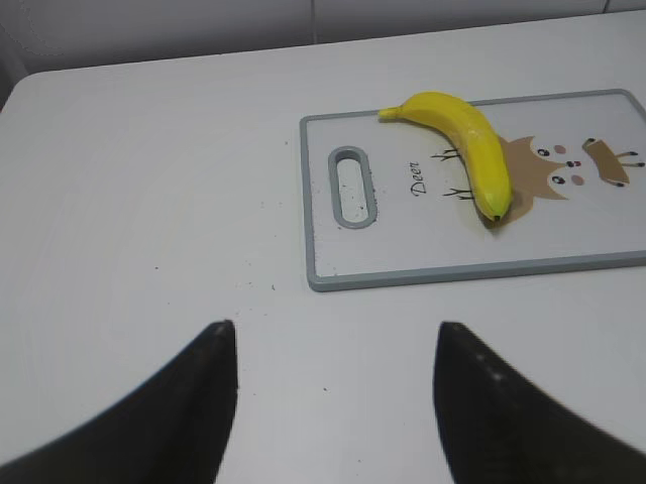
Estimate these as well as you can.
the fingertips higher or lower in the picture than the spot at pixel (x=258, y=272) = lower
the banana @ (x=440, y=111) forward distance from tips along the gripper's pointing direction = 16 inches
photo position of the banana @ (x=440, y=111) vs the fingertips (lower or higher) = higher
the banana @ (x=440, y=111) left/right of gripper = right
